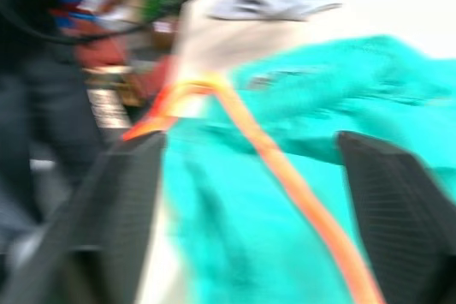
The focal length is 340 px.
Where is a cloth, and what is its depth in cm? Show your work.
Pixel: (262, 2)
Opposite edges: (217, 2), (339, 3)
Size in the image = sqrt((339 - 217)**2 + (3 - 2)**2) = 122 px
True size ~ 18.6 cm
Depth = focal length * true size / size in the image = 340 * 18.6 / 122 = 51.8 cm
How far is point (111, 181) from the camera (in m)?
0.07
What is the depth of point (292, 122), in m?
0.22
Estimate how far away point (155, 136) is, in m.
0.09
